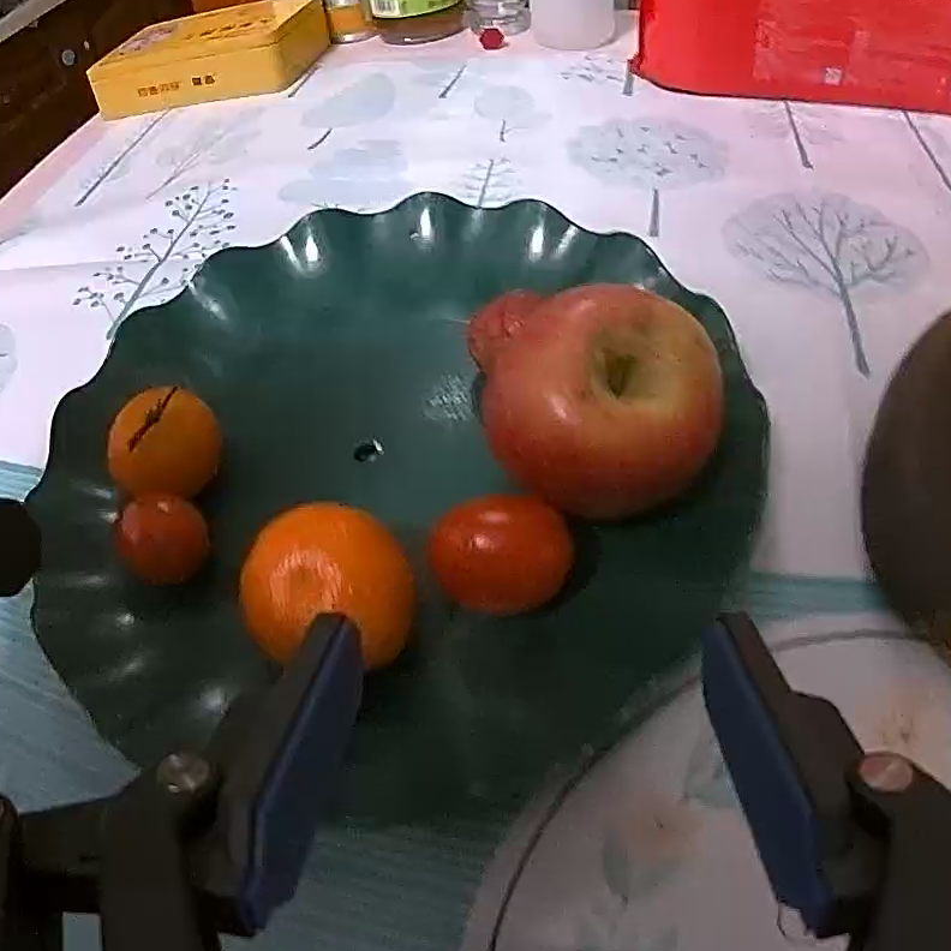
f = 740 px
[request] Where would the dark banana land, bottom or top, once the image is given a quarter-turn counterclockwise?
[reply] Top.
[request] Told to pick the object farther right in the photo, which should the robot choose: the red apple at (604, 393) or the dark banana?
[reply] The dark banana.
